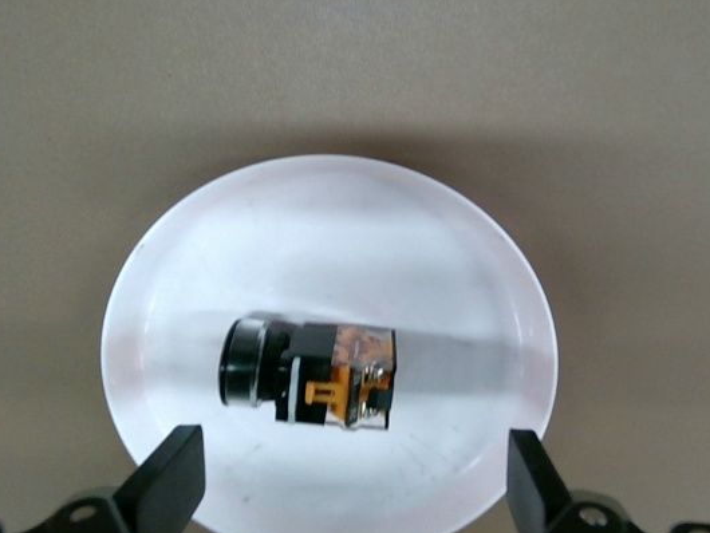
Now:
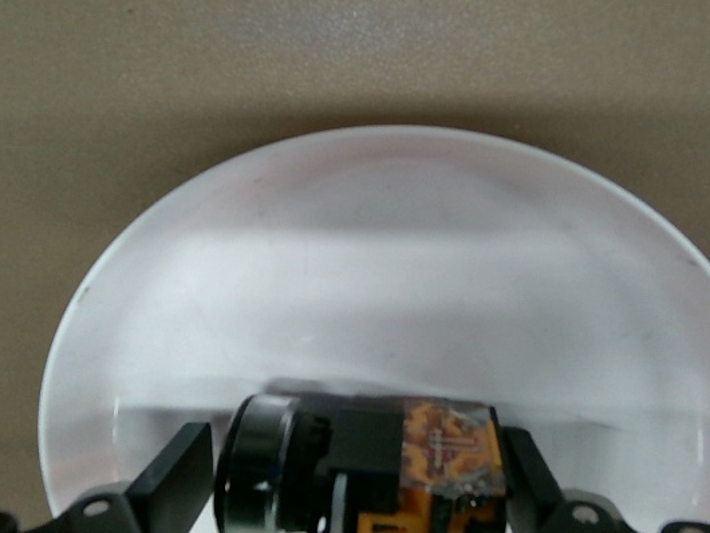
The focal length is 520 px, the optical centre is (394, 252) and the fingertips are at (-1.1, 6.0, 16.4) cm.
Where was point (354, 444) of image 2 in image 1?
[305, 343]
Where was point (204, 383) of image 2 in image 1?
[206, 314]
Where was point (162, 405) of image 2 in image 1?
[177, 328]
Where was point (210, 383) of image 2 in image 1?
[211, 314]
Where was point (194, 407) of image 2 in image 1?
[199, 331]
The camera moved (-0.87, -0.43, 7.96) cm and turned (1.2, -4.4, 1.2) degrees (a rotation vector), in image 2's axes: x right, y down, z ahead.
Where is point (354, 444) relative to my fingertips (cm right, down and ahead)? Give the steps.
Match in image 1: (305, 343)
Lens distortion: small
With the camera's turn undone = (305, 343) rotated by (-1.2, 4.4, -1.2) degrees = (347, 355)
Parallax in y = 355 - 444 = -89 px
Pixels from centre = 355 - 252 = 103 px
Depth = (focal length * move down - pixels from centre * move ahead) / parallax = (520 * (-0.43) - 103 * 7.96) / (-89) = (-223.6 - 819.88) / (-89) = -1043.48 / (-89) = 11.7 cm
Right of the camera = (x - centre x) * depth / focal length = (354 - 394) * 11.7 / 520 = -0.9 cm
Down from the camera = (y - centre y) * depth / focal length = (444 - 252) * 11.7 / 520 = 4.3 cm
From the fingertips = (right, down, depth) - fingertips = (-0.9, 4.3, 11.7) - (-1.1, 6.0, 16.4) = (0.2, -1.7, -4.7) cm
Would the fingertips close on that exact spot? no
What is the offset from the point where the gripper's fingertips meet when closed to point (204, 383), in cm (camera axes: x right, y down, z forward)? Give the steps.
Match in image 1: (206, 314)
Lens distortion: small
With the camera's turn undone = (206, 314) rotated by (-1.2, 4.4, -1.2) degrees = (251, 327)
Parallax in y = 327 - 383 = -56 px
Pixels from centre = 327 - 252 = 75 px
Depth = (focal length * move down - pixels from centre * move ahead) / parallax = (520 * (-0.43) - 75 * 7.96) / (-56) = (-223.6 - 597) / (-56) = -820.6 / (-56) = 14.7 cm
Right of the camera = (x - centre x) * depth / focal length = (204 - 394) * 14.7 / 520 = -5.4 cm
Down from the camera = (y - centre y) * depth / focal length = (383 - 252) * 14.7 / 520 = 3.7 cm
From the fingertips = (right, down, depth) - fingertips = (-5.4, 3.7, 14.7) - (-1.1, 6.0, 16.4) = (-4.3, -2.3, -1.7) cm
Would the fingertips close on that exact spot? no
